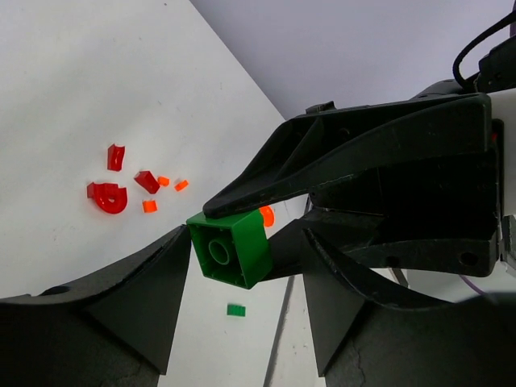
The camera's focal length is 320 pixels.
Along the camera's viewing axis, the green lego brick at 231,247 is 14.2 centimeters out.
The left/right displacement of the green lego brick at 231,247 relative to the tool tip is 0.5 centimeters left.
